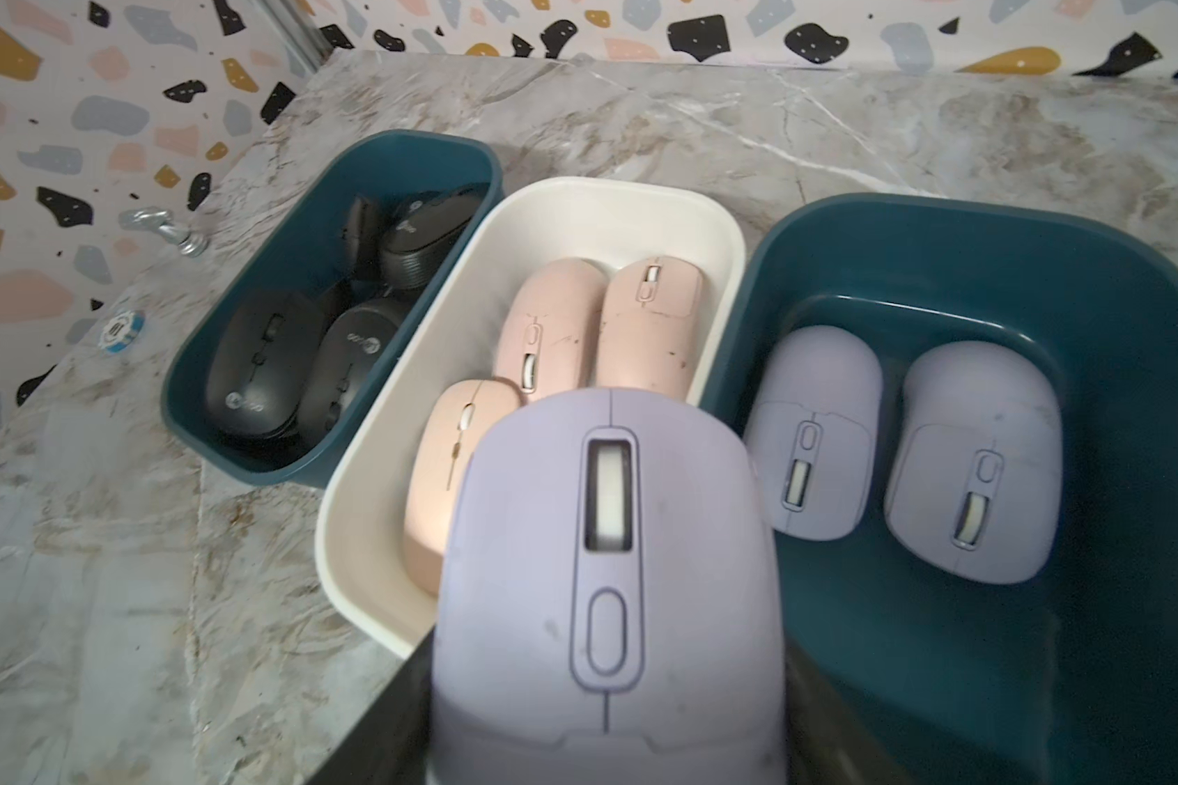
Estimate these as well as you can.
gripper opening for the black mouse at column 277, row 326: 5 centimetres
measured depth of the white bin at column 607, row 221: 30 centimetres
nearer of the dark teal plastic bin at column 1071, row 680 and the black mouse at column 277, row 326: The dark teal plastic bin
